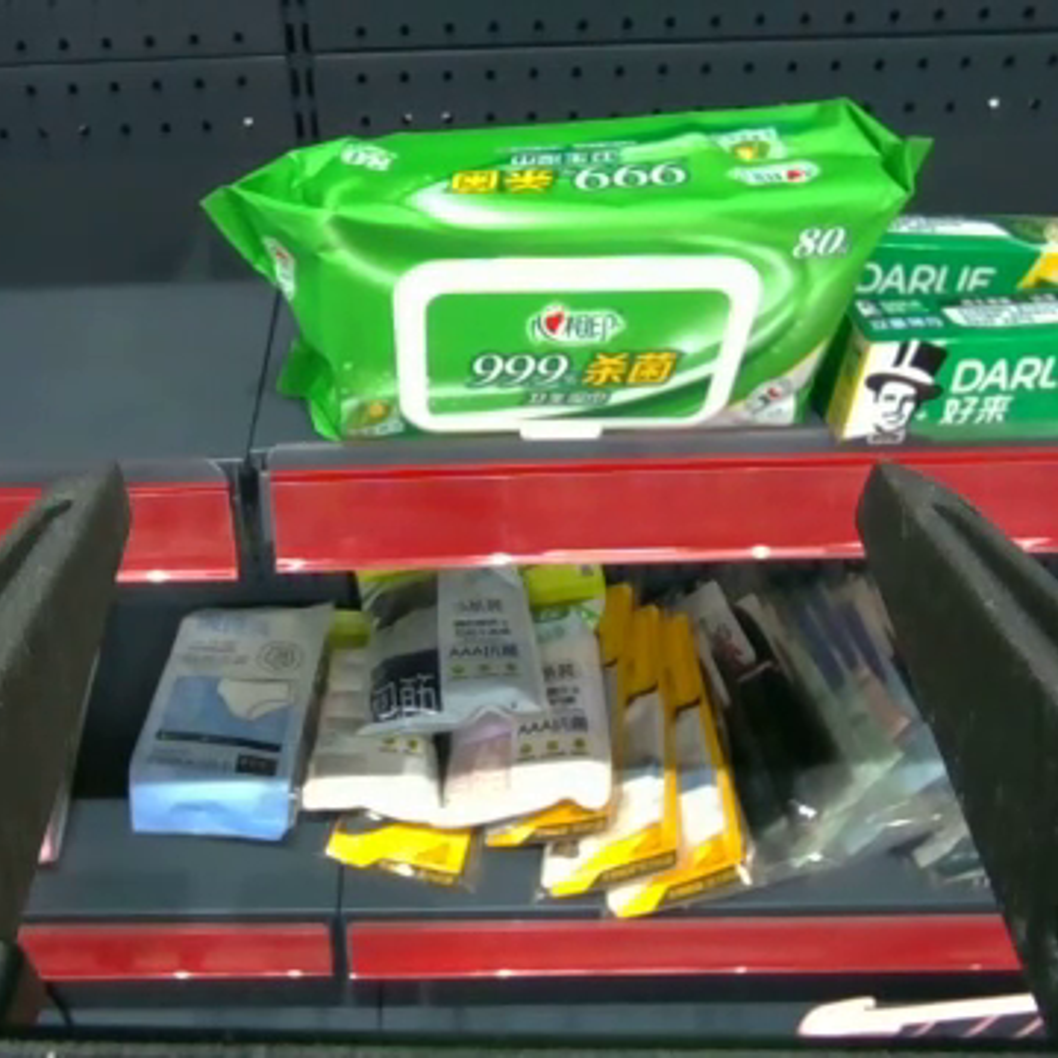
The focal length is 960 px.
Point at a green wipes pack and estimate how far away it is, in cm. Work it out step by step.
Position in the image: (556, 280)
Edges: (290, 301), (865, 257)
Size in pixels = √((865 − 290)² + (301 − 257)²) = 577 px
Real size ≈ 19.8 cm
Depth = focal length × real size ÷ size in pixels = 960 × 19.8 ÷ 577 = 32.9 cm
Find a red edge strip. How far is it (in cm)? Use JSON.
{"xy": [865, 944], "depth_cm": 75.9}
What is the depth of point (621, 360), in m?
0.342
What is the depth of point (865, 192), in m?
0.315
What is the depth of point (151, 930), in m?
0.684
